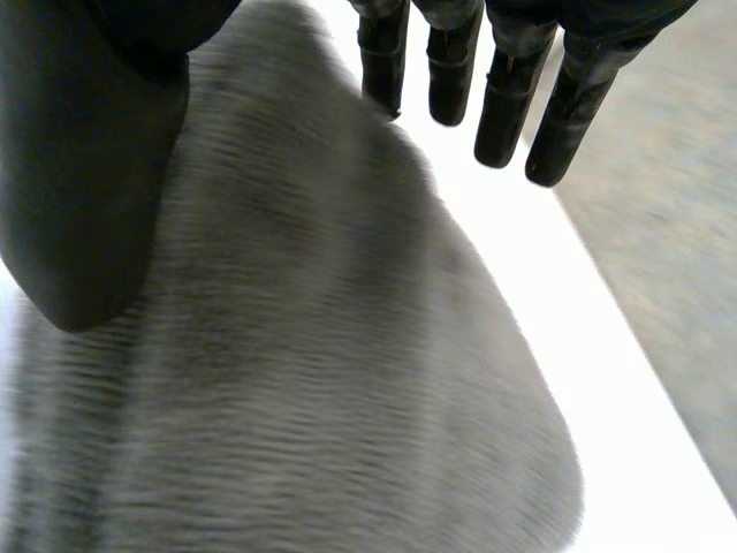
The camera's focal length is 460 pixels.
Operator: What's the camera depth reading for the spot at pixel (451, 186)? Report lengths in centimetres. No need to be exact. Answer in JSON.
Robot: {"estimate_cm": 43}
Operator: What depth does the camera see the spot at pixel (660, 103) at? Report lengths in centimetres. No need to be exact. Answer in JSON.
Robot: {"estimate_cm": 63}
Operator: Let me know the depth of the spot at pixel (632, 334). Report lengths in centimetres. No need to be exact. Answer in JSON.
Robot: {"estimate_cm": 58}
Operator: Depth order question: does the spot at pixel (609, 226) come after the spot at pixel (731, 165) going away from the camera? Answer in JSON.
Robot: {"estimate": true}
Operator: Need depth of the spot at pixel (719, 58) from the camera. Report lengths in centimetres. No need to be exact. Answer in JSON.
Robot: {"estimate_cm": 58}
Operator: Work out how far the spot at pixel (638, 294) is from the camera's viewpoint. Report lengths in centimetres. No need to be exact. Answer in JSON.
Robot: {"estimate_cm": 60}
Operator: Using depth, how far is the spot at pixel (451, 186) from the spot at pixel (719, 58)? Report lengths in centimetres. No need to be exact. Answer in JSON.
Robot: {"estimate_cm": 45}
